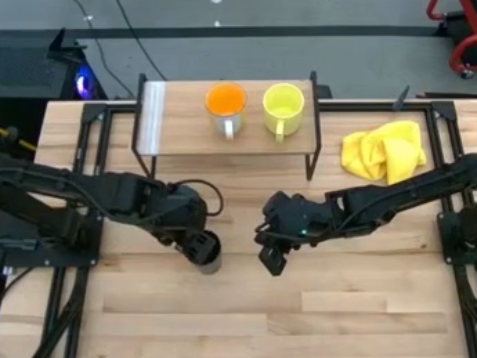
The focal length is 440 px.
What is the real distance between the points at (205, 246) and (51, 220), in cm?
32.2
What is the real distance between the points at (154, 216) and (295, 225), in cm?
23.2
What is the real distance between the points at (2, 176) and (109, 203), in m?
0.16
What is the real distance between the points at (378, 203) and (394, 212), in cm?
3.6
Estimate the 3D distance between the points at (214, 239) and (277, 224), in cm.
12.3
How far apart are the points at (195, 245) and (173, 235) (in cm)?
4.6
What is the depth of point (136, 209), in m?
0.71
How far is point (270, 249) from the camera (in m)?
0.80
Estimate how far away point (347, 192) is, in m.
0.75
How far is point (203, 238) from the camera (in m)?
0.82
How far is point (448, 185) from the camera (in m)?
0.68
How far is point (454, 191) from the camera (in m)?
0.69
